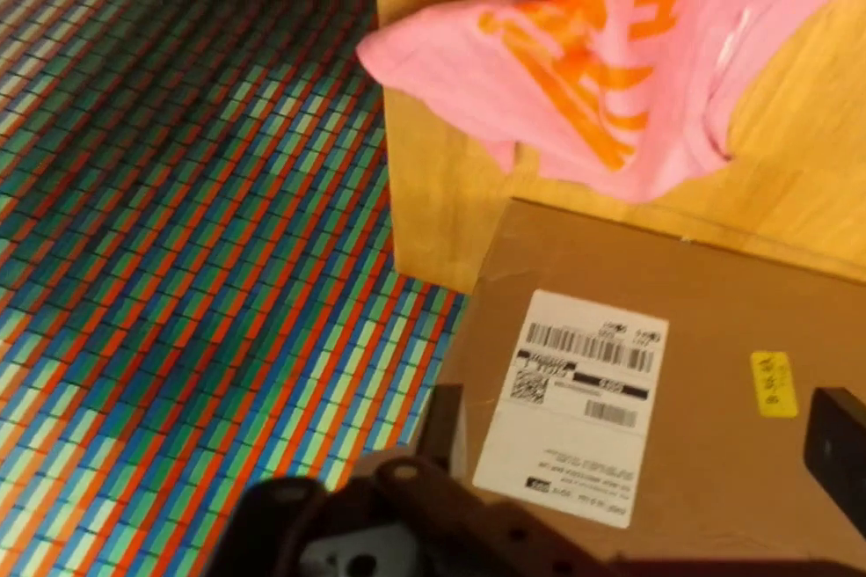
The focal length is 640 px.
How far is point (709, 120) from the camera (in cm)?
40.9
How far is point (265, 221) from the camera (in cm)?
103.1
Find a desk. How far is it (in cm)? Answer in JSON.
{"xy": [839, 176], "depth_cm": 42.8}
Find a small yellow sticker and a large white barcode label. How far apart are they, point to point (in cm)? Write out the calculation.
Small yellow sticker: at (775, 384), depth ≈ 44.4 cm
Large white barcode label: at (576, 408), depth ≈ 42.5 cm
Difference across the image ≈ 13.9 cm
Depth difference = 44.4 - 42.5 = 1.9 cm
Distance = √(difference across the image² + depth difference²) = √(13.9² + 1.9²) = 14.0 cm
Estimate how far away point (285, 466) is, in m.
0.877
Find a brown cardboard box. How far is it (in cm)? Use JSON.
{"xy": [716, 353], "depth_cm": 45.4}
